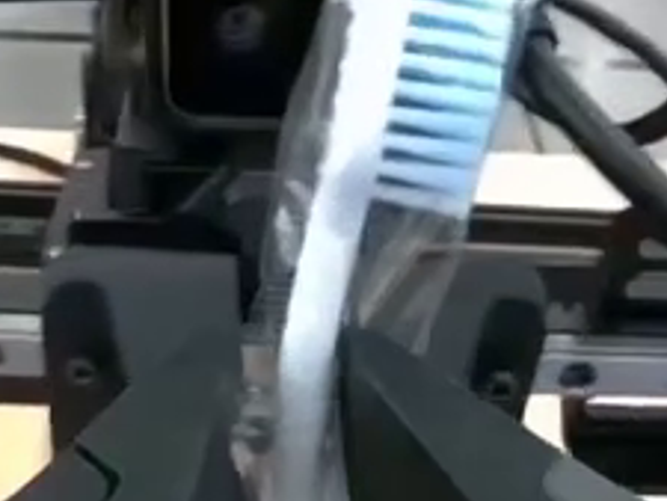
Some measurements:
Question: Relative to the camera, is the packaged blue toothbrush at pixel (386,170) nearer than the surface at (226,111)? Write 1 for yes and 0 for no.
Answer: 1

